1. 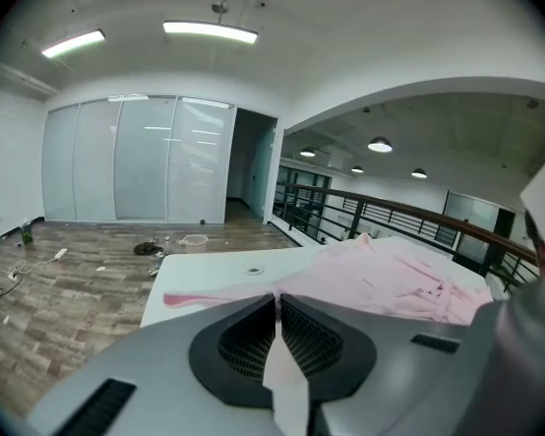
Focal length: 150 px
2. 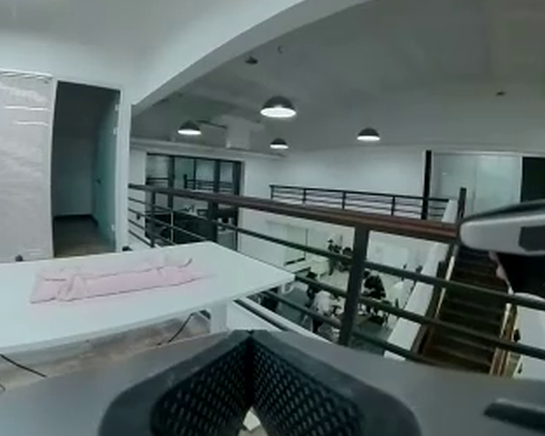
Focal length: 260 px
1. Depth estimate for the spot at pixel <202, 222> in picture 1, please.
2.80m
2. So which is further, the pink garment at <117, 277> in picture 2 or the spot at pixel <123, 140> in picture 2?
The spot at pixel <123, 140> in picture 2
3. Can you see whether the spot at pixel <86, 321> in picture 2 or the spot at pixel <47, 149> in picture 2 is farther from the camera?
The spot at pixel <47, 149> in picture 2
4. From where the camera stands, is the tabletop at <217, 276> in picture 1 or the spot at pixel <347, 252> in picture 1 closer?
The tabletop at <217, 276> in picture 1
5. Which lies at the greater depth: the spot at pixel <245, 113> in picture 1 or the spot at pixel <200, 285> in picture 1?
The spot at pixel <245, 113> in picture 1
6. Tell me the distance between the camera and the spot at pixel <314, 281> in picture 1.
0.32m
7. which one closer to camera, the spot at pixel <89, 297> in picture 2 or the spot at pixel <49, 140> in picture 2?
The spot at pixel <89, 297> in picture 2
